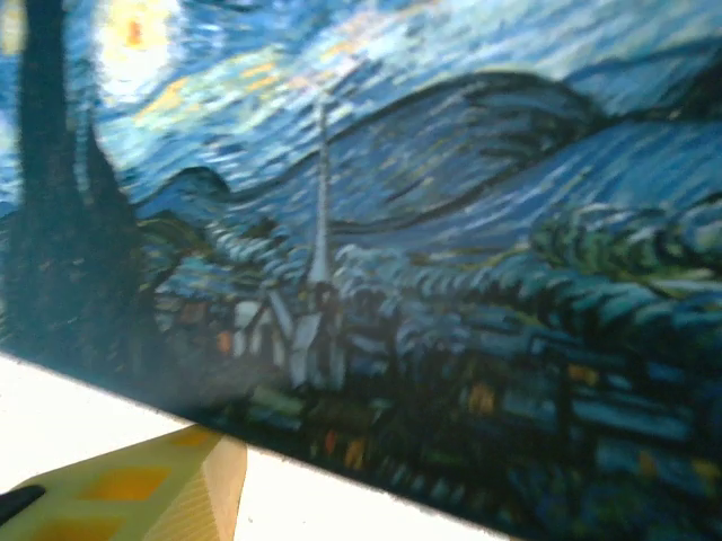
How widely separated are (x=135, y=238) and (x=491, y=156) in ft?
0.183

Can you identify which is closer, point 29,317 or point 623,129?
point 623,129

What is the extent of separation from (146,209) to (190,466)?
0.136ft

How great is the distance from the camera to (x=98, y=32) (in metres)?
0.072

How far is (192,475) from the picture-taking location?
68 millimetres

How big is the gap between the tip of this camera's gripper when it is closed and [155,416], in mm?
129

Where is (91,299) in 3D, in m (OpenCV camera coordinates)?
(-0.047, 0.004, 0.077)

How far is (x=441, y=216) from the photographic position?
4.8 centimetres

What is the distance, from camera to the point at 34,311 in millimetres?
86

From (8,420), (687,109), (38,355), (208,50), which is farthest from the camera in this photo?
(8,420)

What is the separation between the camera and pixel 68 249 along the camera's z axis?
79mm

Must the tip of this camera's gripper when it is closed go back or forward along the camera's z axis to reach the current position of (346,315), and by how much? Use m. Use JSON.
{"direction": "back", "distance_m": 0.039}

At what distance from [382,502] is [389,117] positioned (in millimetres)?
122

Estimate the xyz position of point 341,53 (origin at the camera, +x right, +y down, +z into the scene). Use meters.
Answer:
(-0.002, -0.025, 0.050)

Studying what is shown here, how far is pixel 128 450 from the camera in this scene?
0.248ft

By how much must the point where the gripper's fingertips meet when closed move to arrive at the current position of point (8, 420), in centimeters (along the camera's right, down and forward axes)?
(-19.8, 4.7, 15.0)

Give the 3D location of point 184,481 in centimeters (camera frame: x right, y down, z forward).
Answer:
(-2.7, 3.1, 6.6)

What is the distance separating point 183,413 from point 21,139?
0.063 m

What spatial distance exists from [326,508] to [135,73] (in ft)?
0.441

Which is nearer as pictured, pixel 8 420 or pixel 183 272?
pixel 183 272

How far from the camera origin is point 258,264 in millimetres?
59

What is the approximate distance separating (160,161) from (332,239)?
0.105 feet

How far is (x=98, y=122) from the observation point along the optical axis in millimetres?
73

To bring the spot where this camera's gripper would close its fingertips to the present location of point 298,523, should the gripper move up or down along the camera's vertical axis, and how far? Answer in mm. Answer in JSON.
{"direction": "down", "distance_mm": 50}

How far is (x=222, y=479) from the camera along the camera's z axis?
8.0 cm

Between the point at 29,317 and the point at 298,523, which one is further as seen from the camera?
the point at 298,523

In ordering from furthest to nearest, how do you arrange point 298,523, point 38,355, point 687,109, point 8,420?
point 8,420
point 298,523
point 38,355
point 687,109
